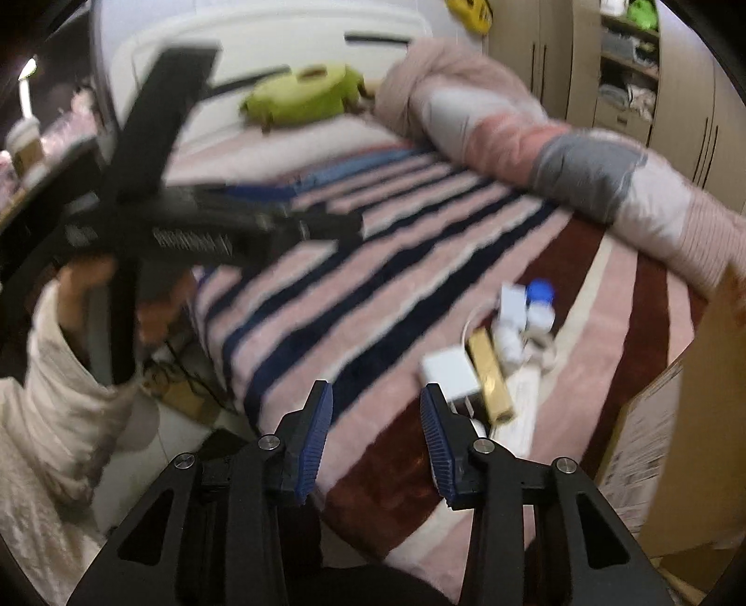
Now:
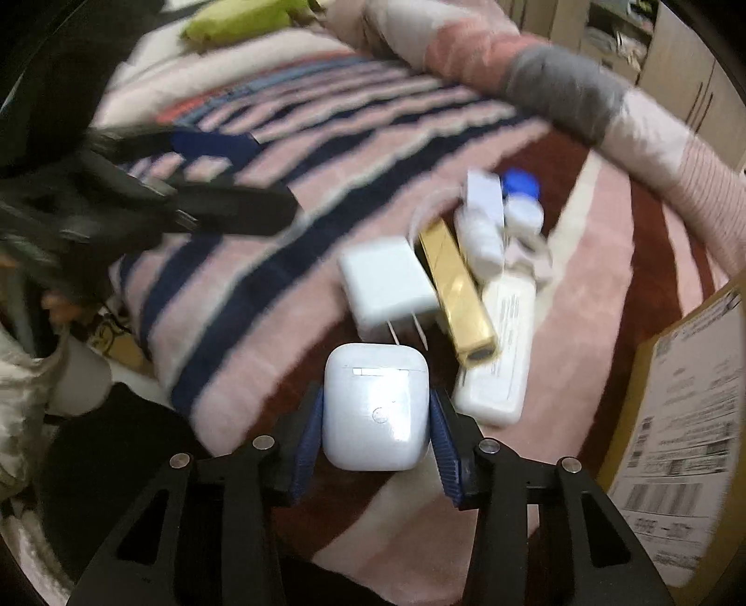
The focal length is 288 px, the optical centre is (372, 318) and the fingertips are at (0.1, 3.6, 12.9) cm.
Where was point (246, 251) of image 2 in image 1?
[349, 343]
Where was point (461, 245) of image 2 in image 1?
[495, 347]
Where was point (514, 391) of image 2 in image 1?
[525, 440]
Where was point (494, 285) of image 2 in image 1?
[514, 376]
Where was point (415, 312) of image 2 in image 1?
[467, 394]
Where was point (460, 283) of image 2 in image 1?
[494, 372]
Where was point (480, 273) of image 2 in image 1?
[506, 369]
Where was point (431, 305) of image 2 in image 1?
[477, 388]
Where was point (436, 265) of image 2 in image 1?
[479, 360]
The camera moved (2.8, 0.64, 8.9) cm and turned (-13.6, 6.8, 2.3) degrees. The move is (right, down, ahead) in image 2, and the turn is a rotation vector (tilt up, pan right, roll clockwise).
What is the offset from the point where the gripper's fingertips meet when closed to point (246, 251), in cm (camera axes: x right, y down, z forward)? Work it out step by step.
Match in image 1: (349, 343)
Lens distortion: too large to triangulate
Estimated depth ≈ 17.2 cm
Right of the camera ≈ -8.2 cm
Down from the camera ≈ -4.3 cm
From the fingertips = (right, down, depth) - fingertips = (-8.2, -4.3, 17.2) - (0.1, 3.6, 12.9) = (-8.3, -7.9, 4.3) cm
Between the fingers? no
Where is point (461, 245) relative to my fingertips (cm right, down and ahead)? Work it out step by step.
Match in image 1: (495, 347)
Lens distortion: too large to triangulate
Estimated depth ≈ 14.8 cm
Right of the camera ≈ 4.9 cm
Down from the camera ≈ -3.9 cm
From the fingertips = (right, down, depth) - fingertips = (4.9, -3.9, 14.8) - (0.1, 3.6, 12.9) = (4.8, -7.5, 1.9) cm
Between the fingers? no
